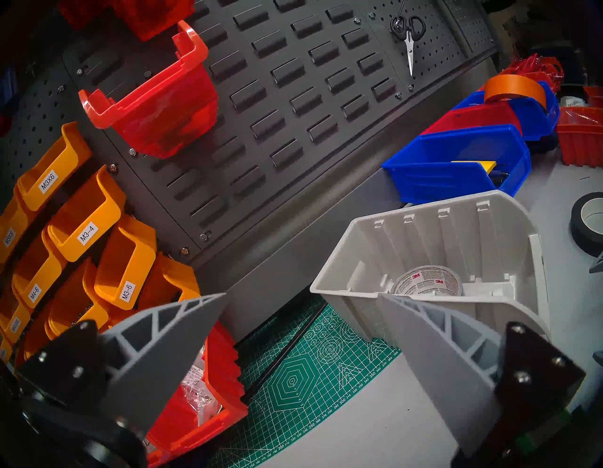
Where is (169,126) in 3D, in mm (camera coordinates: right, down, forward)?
(-108, -89, 173)

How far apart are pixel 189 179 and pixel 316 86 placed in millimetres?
243

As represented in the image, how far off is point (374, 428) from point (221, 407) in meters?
0.182

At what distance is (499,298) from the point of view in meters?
0.141

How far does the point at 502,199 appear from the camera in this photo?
0.218 m

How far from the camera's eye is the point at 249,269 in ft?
1.232

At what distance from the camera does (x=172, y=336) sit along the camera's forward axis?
71 mm

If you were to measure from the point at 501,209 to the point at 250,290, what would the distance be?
34.1cm

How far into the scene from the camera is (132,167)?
0.284m

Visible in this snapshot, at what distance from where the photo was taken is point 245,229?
357mm

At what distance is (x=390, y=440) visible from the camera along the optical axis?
200 mm

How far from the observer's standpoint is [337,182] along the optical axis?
15.60 inches

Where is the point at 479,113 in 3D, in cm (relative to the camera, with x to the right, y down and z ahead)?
(31.8, -21.7, 34.9)

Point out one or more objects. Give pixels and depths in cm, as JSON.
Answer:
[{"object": "green cutting mat", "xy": [313, 376], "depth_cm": 31.9}, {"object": "yellow wall bins", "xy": [85, 225], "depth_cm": 21.4}]

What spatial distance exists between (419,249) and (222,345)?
0.298 meters

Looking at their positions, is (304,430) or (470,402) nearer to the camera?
(470,402)

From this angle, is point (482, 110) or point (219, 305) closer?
point (219, 305)
